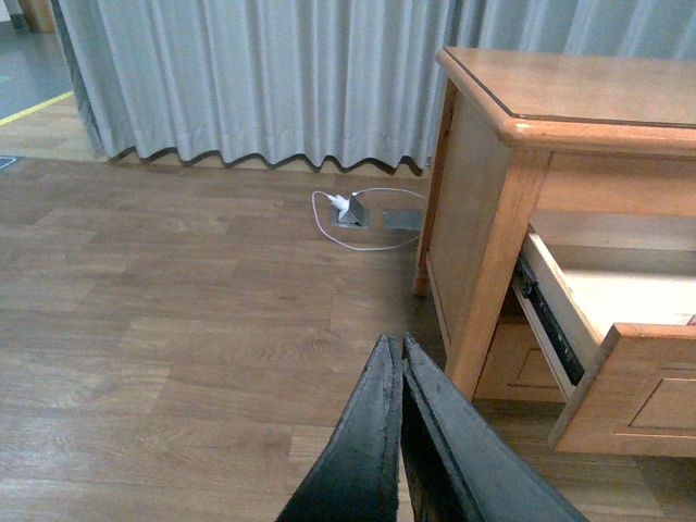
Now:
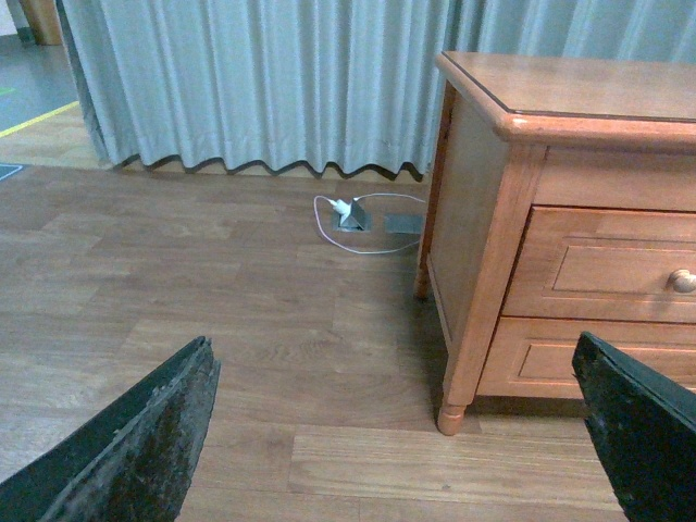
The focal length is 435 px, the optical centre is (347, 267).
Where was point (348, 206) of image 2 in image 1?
[346, 201]
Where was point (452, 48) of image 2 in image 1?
[453, 43]
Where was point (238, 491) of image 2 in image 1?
[235, 493]
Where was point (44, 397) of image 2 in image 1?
[38, 397]
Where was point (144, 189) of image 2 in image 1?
[140, 183]
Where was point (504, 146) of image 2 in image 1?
[506, 150]
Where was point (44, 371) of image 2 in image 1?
[38, 370]
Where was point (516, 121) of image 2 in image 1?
[519, 126]
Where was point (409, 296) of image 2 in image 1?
[408, 294]
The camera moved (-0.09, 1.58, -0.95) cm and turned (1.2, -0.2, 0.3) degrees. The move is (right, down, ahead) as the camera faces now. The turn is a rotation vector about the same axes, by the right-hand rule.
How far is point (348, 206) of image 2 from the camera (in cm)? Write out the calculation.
Same point in image 1: (346, 201)
Lens distortion: small
Without the rotation = (346, 201) rotated by (-1.2, 0.2, -0.3) degrees = (347, 210)
Shift in y = 210 - 206 = 4 px, too small to triangulate
Estimated depth: about 128.4 cm
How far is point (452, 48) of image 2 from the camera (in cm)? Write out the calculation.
Same point in image 1: (453, 43)
Lens distortion: small
Without the rotation = (453, 43) rotated by (-1.2, 0.2, -0.3) degrees = (452, 54)
Shift in y = 54 - 48 = 6 px, too small to triangulate
Estimated depth: about 133.7 cm
